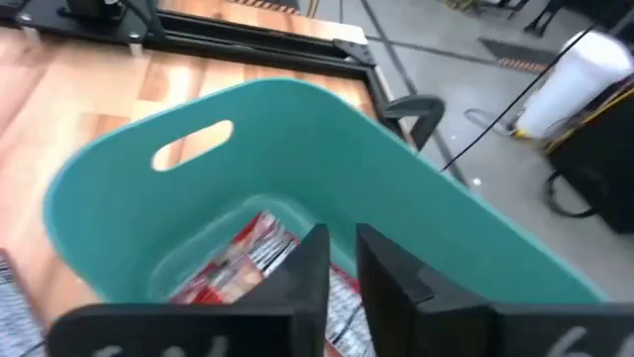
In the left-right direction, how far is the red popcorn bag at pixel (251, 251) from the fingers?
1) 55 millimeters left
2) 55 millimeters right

1

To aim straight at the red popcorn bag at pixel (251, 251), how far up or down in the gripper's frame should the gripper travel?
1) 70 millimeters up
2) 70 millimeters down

2

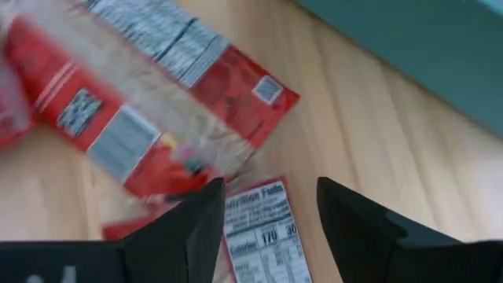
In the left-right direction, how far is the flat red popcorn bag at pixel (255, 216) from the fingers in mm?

7 millimeters left

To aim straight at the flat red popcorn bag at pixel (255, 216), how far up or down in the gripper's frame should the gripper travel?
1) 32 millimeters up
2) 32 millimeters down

2

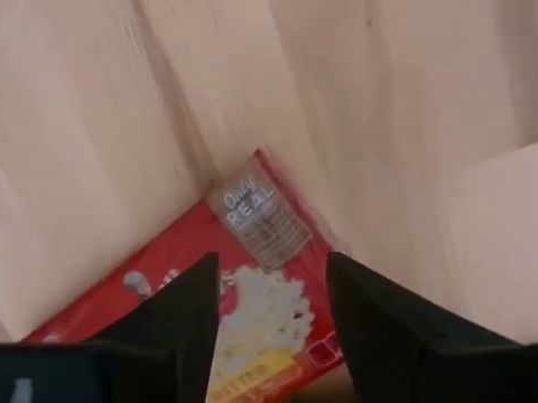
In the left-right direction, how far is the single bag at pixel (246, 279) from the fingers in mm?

9 millimeters left

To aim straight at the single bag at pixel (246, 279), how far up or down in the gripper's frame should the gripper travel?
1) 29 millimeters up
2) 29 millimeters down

2

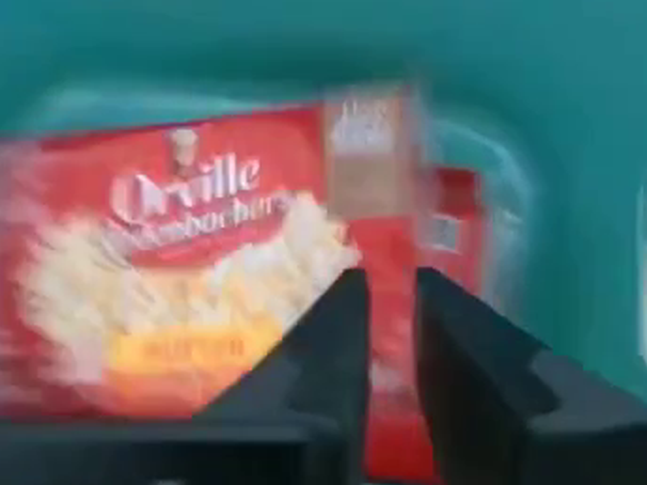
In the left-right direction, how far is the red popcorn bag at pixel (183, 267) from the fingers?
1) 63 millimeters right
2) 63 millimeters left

2

